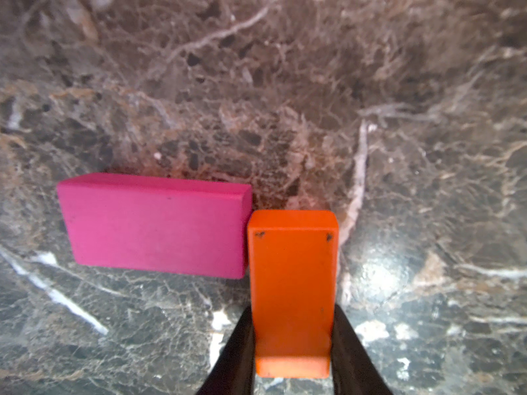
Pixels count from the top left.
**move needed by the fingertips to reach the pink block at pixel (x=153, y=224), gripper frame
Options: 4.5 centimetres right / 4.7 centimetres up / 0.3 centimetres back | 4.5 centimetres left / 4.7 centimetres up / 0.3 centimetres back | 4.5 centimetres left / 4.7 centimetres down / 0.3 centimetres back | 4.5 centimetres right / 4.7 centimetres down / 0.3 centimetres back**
4.5 centimetres left / 4.7 centimetres up / 0.3 centimetres back

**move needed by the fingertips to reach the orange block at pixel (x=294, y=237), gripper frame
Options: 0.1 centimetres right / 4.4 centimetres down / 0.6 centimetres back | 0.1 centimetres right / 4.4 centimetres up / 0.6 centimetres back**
0.1 centimetres right / 4.4 centimetres up / 0.6 centimetres back

